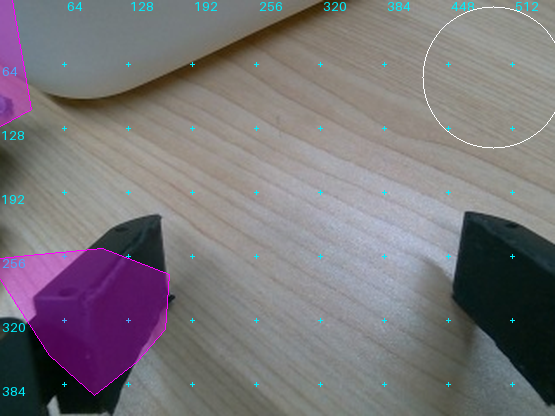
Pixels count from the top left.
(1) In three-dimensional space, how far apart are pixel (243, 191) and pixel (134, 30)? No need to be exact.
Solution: 6 cm.
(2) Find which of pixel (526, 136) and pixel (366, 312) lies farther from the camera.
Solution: Pixel (526, 136).
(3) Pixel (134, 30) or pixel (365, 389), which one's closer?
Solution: Pixel (365, 389).
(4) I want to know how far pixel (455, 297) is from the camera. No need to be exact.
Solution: 11 cm.
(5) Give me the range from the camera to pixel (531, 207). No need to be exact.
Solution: 12 cm.
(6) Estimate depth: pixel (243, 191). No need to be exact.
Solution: 12 cm.
